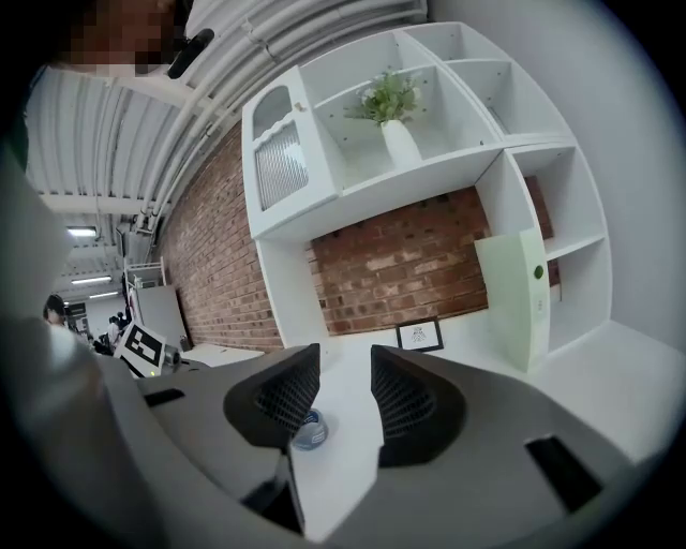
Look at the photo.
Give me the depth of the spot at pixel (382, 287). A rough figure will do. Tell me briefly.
The camera is 67 cm from the spot at pixel (382, 287).
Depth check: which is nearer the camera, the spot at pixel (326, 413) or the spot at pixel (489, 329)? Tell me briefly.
The spot at pixel (326, 413), by the look of it.
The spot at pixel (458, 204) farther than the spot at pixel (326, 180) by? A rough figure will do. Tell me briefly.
18 cm farther.
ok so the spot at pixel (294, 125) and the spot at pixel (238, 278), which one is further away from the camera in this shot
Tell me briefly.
The spot at pixel (238, 278).
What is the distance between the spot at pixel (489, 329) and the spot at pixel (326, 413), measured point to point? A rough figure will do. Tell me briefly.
Somewhere around 58 cm.
